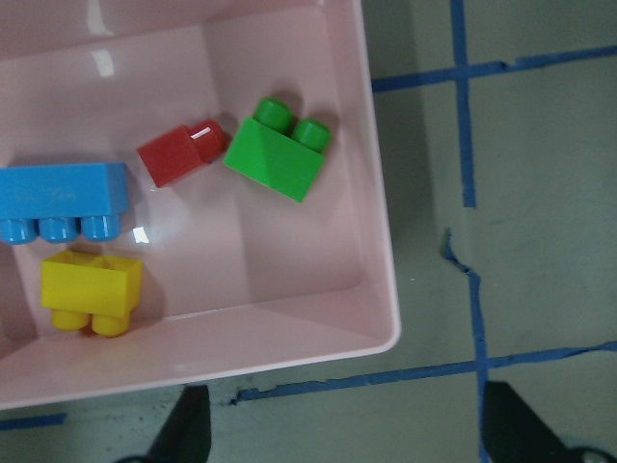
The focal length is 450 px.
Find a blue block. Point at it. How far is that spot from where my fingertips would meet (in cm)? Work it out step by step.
Where the fingertips would meet: at (344, 396), depth ≈ 16.0 cm
Blue block: at (50, 202), depth ≈ 31.4 cm
Ahead = object depth - fingertip depth = 31.4 - 16.0 = 15.4 cm
Right of the fingertips ≈ -19.7 cm
Down from the fingertips ≈ -7.9 cm
Straight-line distance = sqrt(ahead^2 + right^2 + down^2) = sqrt(15.4^2 + (-19.7)^2 + (-7.9)^2) = 26.2 cm
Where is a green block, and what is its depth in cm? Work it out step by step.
Position in the image: (285, 163)
Edge pixels: (240, 127), (319, 168)
Span in the image = sqrt((319 - 240)^2 + (168 - 127)^2) = 89 px
Physical span ≈ 6.2 cm
Distance = focal length * physical span / span in the image = 450 * 6.2 / 89 = 31.3 cm
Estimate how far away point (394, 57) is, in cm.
33.6
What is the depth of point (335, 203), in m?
0.350
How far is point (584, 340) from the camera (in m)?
0.373
